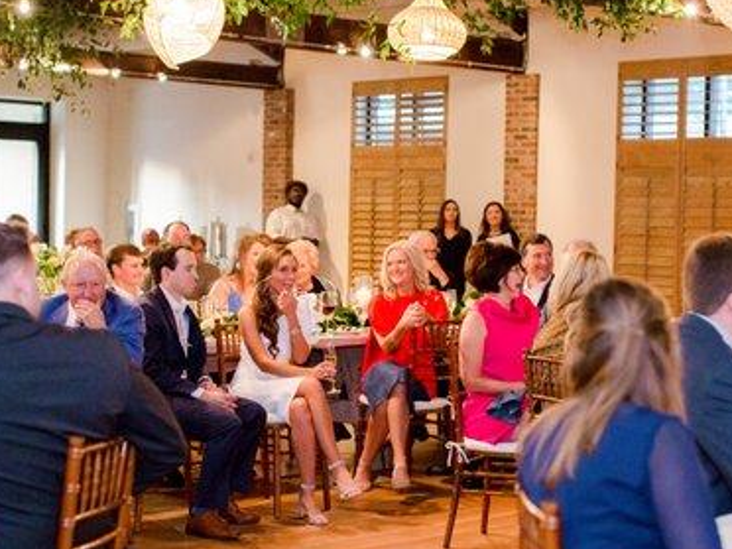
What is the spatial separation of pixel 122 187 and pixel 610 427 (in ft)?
59.4

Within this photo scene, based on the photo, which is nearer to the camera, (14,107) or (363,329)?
(363,329)

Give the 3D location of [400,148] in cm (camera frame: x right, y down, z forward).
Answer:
(33, -122, 1659)

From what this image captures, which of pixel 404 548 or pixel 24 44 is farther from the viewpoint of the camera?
pixel 24 44

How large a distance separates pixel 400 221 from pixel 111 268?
27.7ft

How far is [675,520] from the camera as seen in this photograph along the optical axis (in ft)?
9.93

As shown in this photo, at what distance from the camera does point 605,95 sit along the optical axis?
14.6 metres

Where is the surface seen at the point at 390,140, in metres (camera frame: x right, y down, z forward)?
(0.24, -1.31, 16.78)

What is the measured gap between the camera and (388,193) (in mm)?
16749

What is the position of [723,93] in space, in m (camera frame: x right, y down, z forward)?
(2.85, -1.44, 13.67)

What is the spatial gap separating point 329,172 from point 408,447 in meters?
8.71

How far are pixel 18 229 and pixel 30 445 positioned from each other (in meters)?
0.50

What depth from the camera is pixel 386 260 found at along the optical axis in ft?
28.8

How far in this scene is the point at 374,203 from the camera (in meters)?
16.9

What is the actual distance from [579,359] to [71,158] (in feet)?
58.9

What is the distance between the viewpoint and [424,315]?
8549mm

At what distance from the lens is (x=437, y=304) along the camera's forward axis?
8.84 m

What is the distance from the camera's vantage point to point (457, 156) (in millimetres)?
15985

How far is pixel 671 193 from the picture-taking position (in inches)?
553

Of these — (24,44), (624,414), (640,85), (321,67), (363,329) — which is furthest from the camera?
(321,67)

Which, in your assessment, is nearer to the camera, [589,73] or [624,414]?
[624,414]

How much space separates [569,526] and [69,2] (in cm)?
903

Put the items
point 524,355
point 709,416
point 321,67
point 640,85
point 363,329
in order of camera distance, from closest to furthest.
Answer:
1. point 709,416
2. point 524,355
3. point 363,329
4. point 640,85
5. point 321,67
